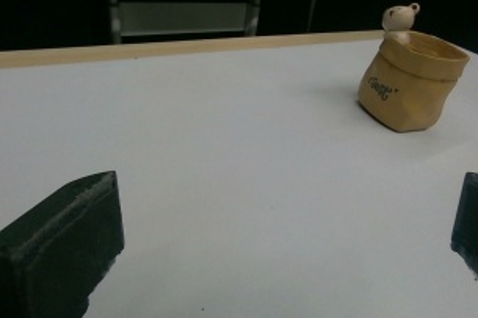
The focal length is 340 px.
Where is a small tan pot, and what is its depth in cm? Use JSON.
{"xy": [412, 74], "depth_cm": 30.0}
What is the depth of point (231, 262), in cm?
18.9
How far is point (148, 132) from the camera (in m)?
0.272
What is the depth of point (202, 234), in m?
0.201
